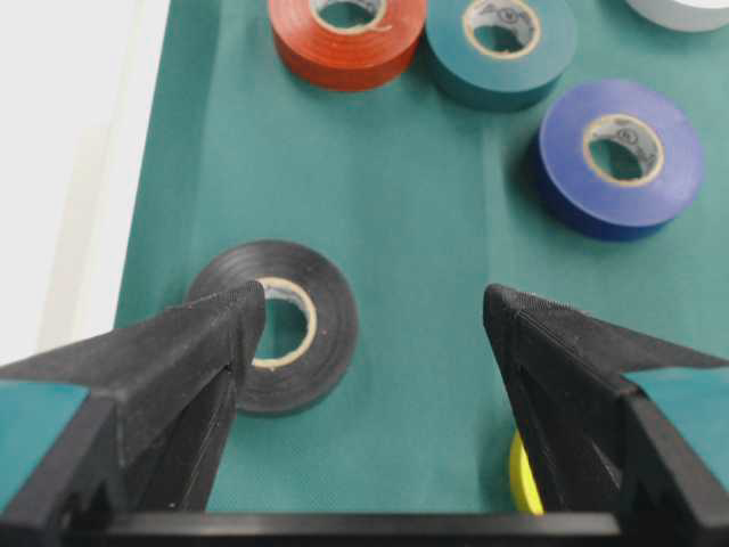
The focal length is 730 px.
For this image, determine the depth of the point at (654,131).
32 cm.

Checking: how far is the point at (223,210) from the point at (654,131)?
19 cm.

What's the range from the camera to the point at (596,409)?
10 cm.

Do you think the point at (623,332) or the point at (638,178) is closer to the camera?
The point at (623,332).

